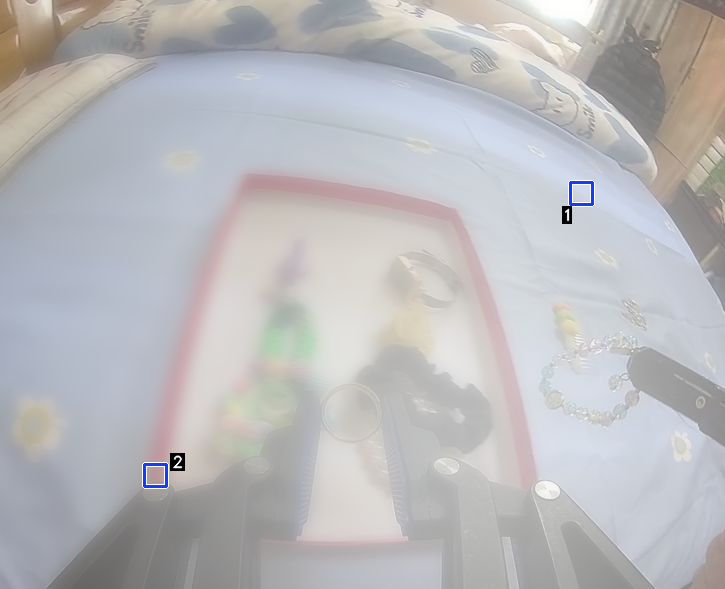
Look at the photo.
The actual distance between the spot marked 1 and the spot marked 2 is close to 754 millimeters.
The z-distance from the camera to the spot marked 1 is 557 millimeters.
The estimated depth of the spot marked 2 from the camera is 123 millimeters.
